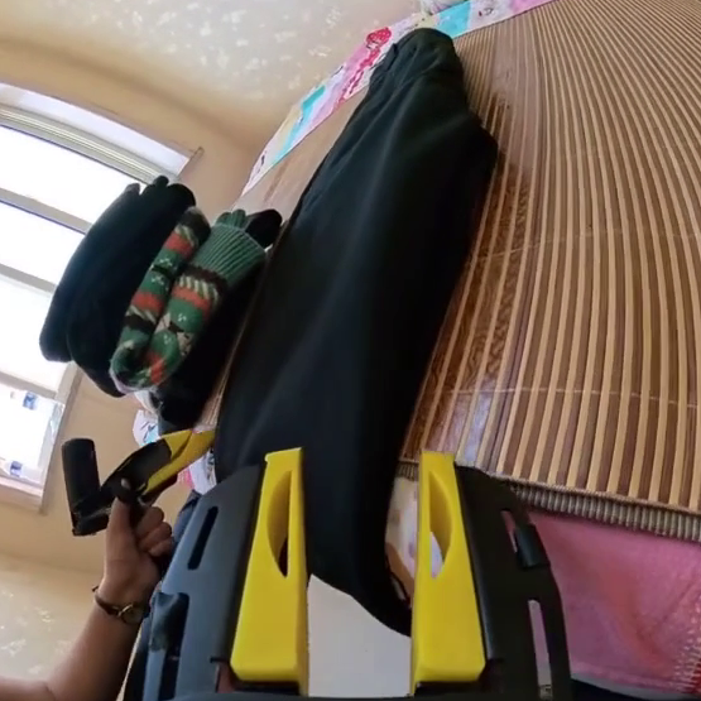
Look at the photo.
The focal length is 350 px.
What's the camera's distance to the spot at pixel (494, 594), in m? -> 0.059 meters.
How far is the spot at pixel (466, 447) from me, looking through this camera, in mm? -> 168 millimeters.
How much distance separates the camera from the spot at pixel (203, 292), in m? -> 0.486 meters.
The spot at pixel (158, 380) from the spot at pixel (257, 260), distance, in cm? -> 23.0 centimeters.
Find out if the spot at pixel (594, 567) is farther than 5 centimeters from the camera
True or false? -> True.
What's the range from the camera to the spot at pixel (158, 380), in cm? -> 43.7 centimeters.
